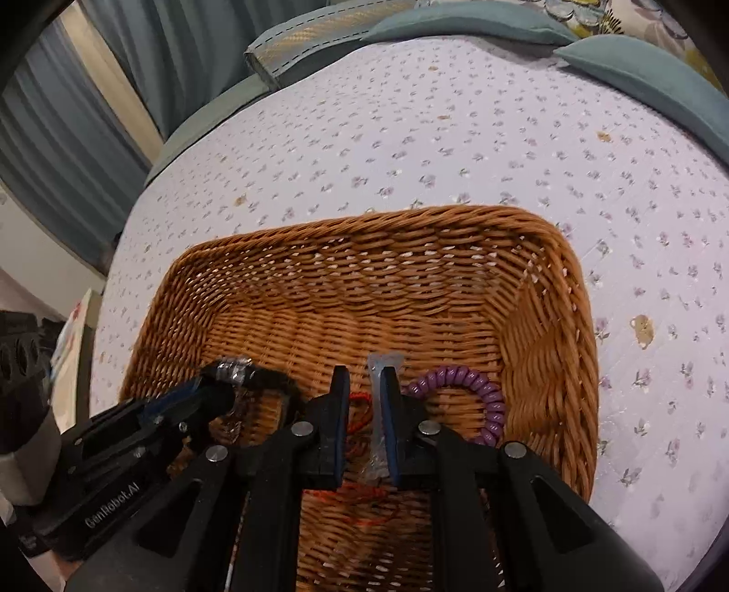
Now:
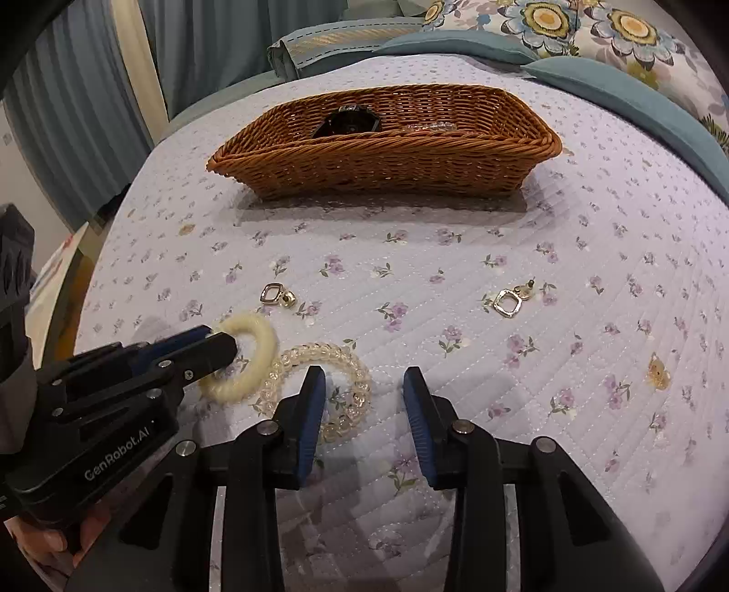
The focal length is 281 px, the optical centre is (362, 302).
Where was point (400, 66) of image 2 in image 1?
[389, 65]
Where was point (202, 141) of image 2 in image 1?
[156, 230]
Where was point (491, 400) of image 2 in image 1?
out of view
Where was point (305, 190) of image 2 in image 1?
hidden
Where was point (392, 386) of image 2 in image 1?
out of view
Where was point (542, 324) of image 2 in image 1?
out of view
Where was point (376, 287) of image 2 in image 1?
out of view
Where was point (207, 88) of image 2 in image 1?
[198, 99]
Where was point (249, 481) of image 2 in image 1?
on the gripper
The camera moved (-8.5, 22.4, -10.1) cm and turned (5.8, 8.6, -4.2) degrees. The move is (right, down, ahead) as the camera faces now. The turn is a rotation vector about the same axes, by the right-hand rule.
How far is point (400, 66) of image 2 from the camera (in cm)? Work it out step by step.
Match in image 1: (389, 65)
Lens distortion: too large to triangulate
Depth by eye ≈ 61.1 cm
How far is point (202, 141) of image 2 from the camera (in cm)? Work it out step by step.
Match in image 1: (156, 230)
Lens distortion: too large to triangulate
Depth by eye ≈ 45.9 cm
